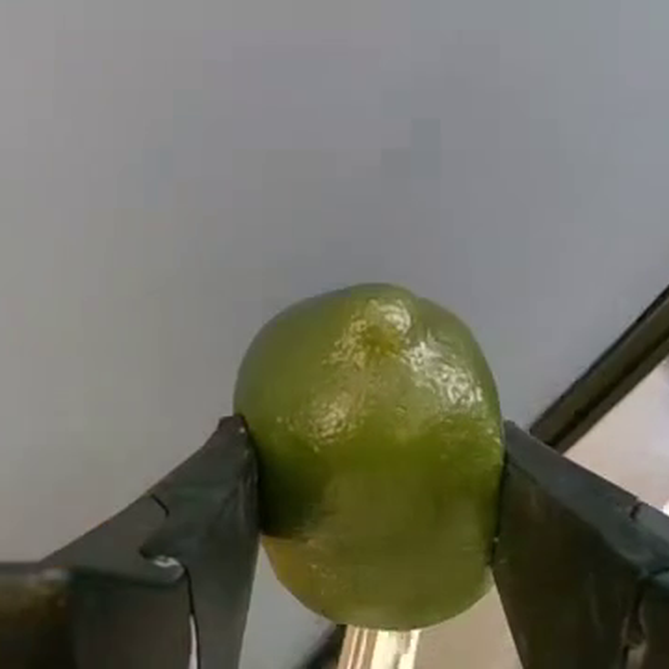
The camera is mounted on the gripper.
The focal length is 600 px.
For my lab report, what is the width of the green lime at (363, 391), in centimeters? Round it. 4 cm.
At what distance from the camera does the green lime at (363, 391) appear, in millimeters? 86 mm.
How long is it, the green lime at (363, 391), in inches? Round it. 2 in.
